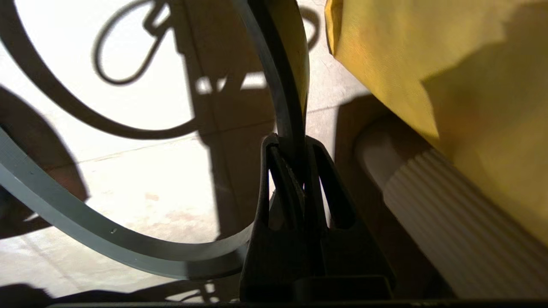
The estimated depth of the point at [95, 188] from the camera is 0.375 metres.
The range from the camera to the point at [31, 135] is 0.314 metres.
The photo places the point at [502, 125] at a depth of 0.207 metres.
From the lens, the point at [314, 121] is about 0.405 metres away.
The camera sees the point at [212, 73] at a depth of 0.323 metres.
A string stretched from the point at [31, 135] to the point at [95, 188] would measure 0.097 metres.
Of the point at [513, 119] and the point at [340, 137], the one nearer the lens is the point at [513, 119].
